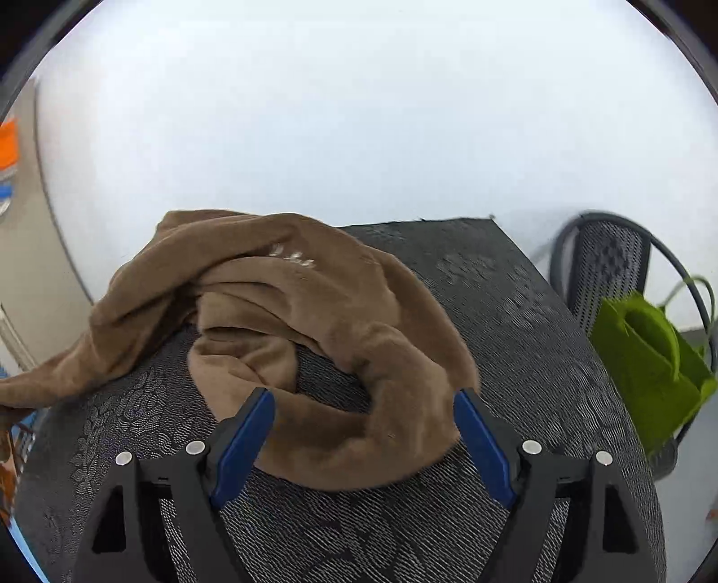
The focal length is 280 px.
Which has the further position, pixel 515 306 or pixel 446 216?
pixel 446 216

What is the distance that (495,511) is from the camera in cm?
12.1

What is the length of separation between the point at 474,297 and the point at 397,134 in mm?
354

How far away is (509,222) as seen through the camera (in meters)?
0.527

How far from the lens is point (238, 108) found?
46.3cm

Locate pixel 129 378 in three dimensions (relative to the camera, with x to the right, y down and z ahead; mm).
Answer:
(-279, 98, 237)

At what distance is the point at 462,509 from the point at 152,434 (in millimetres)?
269

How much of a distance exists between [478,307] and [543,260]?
15.84 inches

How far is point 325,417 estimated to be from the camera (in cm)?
16.8

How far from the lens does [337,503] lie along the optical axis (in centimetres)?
14.6

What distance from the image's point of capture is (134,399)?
21.3cm

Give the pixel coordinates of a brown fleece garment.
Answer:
(314, 331)

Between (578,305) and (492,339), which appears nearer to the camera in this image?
(492,339)

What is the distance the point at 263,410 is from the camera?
3.79 inches

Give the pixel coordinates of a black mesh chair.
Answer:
(611,268)

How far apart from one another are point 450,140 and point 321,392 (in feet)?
1.632

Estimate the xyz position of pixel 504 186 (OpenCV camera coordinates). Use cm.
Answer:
(29.8, -22.3, 48.9)

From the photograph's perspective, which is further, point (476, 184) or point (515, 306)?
point (476, 184)

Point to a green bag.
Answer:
(647, 363)

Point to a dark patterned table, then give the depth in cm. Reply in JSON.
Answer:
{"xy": [403, 529], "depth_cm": 12.5}

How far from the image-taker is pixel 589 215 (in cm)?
44.4
